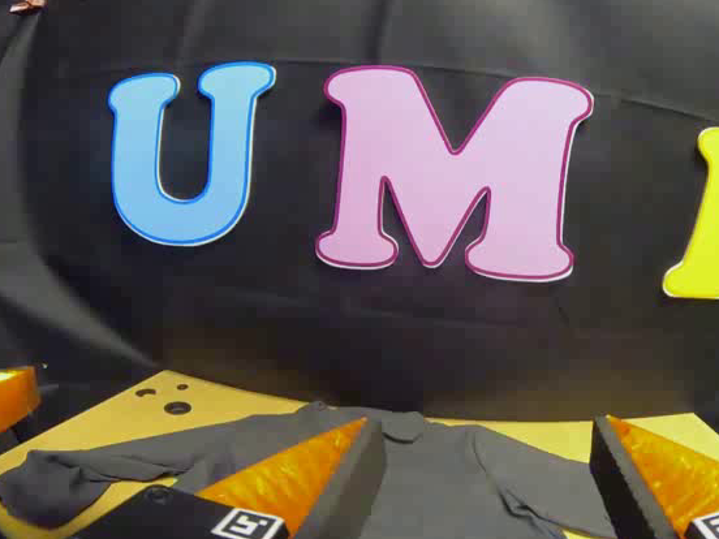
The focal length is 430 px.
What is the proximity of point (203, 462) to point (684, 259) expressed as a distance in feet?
2.534

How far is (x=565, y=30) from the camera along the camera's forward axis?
44.2cm

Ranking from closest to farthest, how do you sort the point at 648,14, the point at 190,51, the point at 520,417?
the point at 648,14 → the point at 190,51 → the point at 520,417

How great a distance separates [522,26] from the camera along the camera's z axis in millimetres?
456

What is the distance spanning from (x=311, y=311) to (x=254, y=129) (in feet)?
1.061

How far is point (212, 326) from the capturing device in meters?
0.727

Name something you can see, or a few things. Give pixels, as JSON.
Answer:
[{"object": "sleeve", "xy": [57, 486]}]

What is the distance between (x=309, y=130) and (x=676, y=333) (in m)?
0.684

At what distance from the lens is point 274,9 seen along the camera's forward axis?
0.523 m

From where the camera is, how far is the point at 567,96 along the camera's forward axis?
46.4 centimetres

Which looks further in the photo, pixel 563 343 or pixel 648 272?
pixel 563 343

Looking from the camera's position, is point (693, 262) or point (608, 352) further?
point (608, 352)

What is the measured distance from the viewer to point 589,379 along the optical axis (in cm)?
60.2

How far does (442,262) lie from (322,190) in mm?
205

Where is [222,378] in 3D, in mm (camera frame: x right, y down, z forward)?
(-290, 244, 792)

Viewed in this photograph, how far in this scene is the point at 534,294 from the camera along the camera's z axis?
560 millimetres

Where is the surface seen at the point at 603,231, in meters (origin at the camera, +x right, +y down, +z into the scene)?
(0.336, -0.059, 0.506)

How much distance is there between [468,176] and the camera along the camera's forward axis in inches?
20.69
